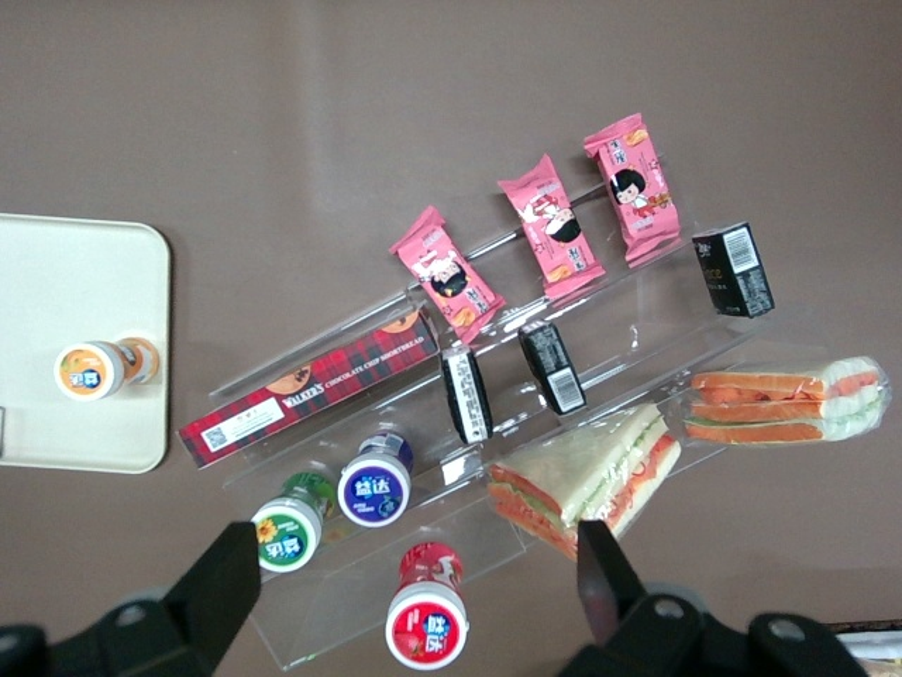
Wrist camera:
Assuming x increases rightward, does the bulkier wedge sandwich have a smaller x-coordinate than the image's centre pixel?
no
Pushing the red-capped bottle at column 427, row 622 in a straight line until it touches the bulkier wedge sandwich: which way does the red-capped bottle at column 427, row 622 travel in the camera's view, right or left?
right
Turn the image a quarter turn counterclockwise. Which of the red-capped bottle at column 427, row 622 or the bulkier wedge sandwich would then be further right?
the red-capped bottle
